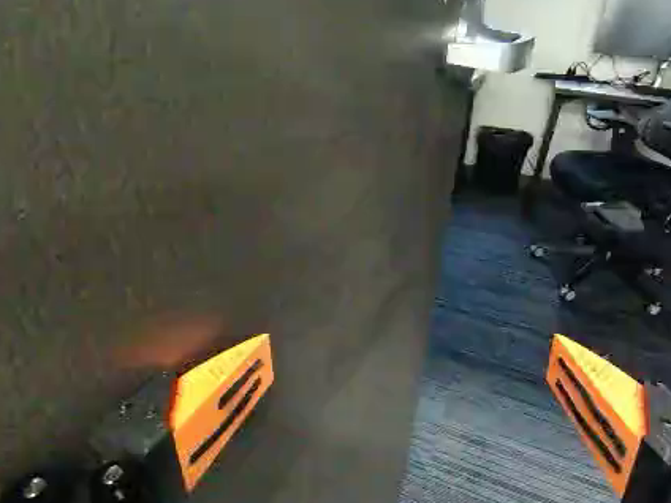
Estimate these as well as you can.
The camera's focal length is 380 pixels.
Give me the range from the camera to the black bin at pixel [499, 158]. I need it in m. About 2.46 m from the camera.
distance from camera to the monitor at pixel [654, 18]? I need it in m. Estimated at 1.81 m.
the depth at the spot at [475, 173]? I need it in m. The camera is 2.65 m from the spot at [475, 173].
